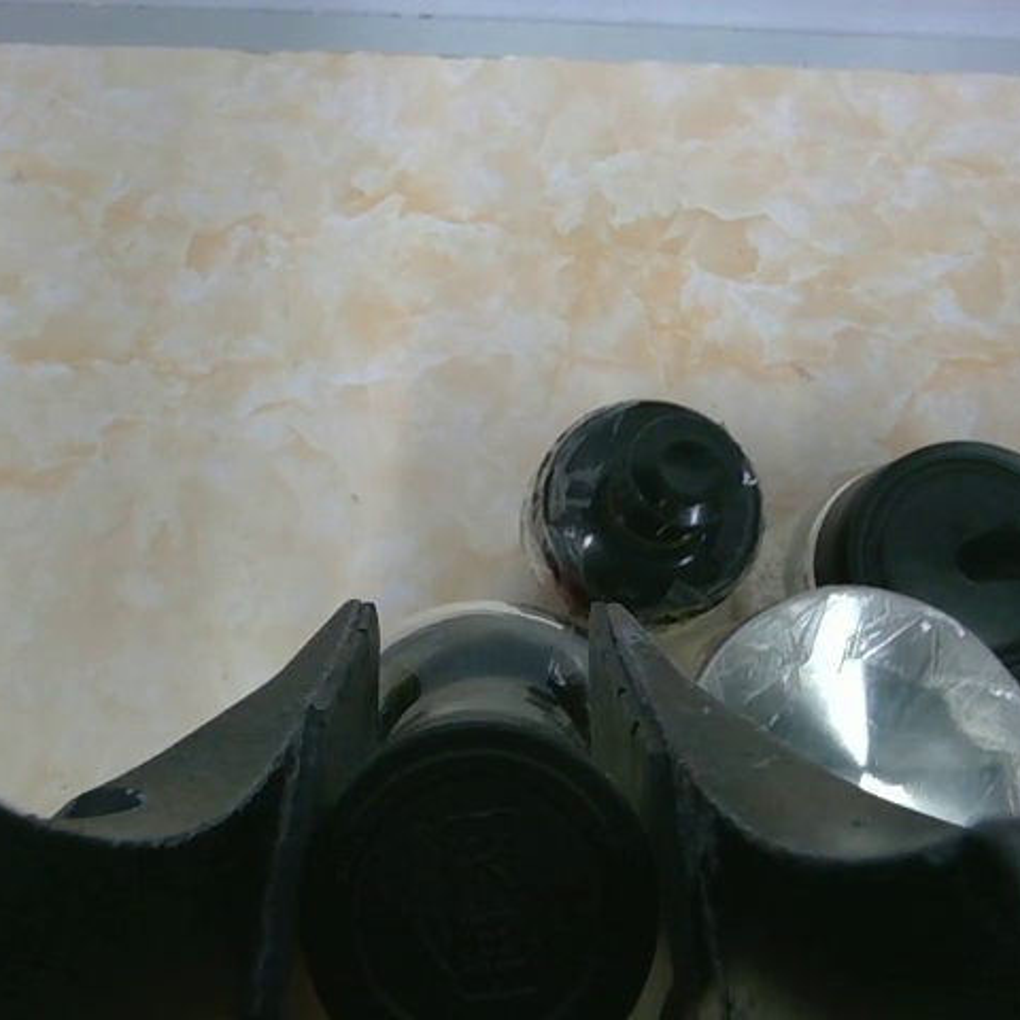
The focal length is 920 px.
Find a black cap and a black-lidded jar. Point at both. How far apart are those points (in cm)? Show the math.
Black cap: at (955, 530), depth ≈ 22.2 cm
Black-lidded jar: at (640, 536), depth ≈ 21.5 cm
Offset across the image ≈ 7.8 cm
Depth offset = 22.2 - 21.5 = 0.7 cm
Distance = √(offset across the image² + depth offset²) = √(7.8² + 0.7²) = 7.8 cm
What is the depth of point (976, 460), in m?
0.226
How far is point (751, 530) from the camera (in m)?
0.222
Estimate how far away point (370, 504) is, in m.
0.340
